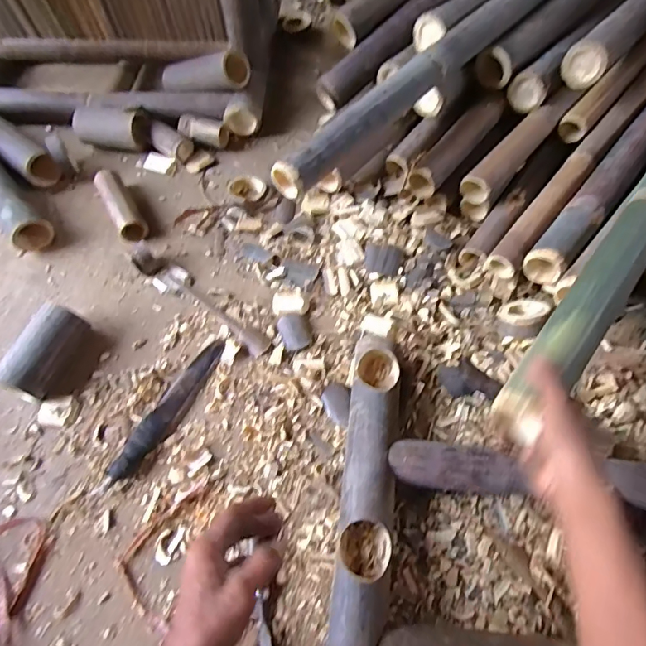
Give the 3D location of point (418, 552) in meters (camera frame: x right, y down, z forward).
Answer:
(0.128, 0.307, 0.615)

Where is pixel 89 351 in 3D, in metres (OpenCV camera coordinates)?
(-0.371, 0.046, 0.734)

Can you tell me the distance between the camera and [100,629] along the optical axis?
58.0 cm

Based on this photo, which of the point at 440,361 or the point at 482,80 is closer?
the point at 440,361

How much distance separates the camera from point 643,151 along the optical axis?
0.797m

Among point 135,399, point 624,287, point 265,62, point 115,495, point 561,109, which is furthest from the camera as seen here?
point 265,62

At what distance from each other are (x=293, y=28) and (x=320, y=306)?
2.541 ft

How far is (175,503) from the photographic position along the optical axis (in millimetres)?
647

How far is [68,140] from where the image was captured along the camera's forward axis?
94.6 centimetres

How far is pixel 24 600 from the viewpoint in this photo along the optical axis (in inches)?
23.19

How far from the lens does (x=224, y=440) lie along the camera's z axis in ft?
2.274

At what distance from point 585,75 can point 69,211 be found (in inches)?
38.65

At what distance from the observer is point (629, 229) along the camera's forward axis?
2.028ft

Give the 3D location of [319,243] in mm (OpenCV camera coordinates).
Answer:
(-7, -148, 851)

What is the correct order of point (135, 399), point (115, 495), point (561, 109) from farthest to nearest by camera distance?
point (561, 109)
point (135, 399)
point (115, 495)

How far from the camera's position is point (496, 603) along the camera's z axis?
0.588 metres

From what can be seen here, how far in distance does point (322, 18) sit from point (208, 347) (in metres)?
0.927

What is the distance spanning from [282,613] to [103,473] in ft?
1.035

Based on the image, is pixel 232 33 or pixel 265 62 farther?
pixel 265 62

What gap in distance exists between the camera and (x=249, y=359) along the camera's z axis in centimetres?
74.8

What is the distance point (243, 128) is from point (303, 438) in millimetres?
639

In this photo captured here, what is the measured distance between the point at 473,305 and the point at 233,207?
0.479m
